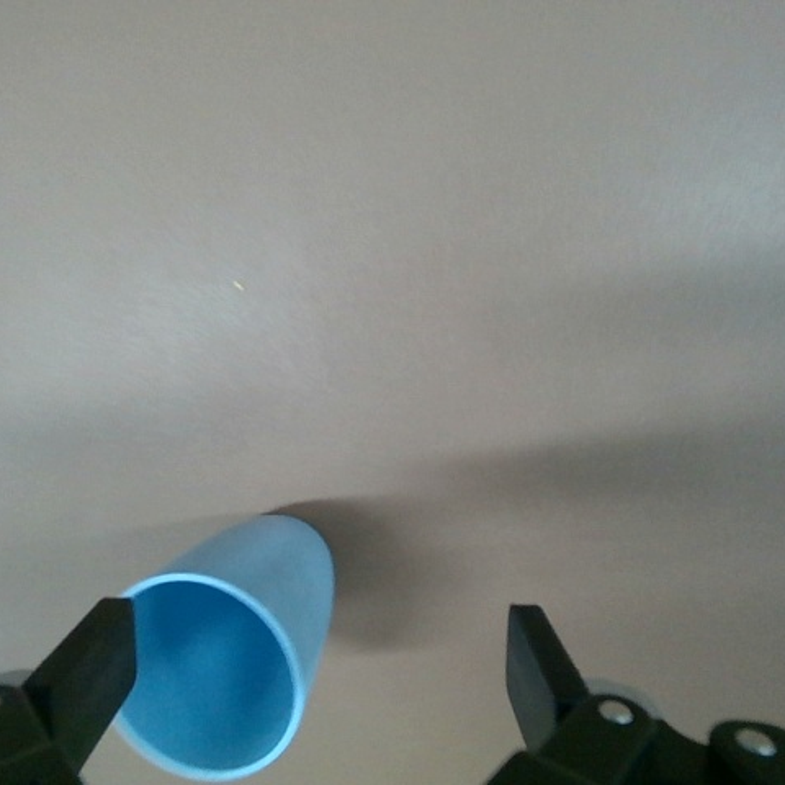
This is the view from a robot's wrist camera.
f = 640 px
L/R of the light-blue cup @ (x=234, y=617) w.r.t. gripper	left
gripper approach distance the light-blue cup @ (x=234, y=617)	141 millimeters
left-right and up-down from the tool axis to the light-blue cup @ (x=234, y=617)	52 millimeters to the left; 57 millimeters down
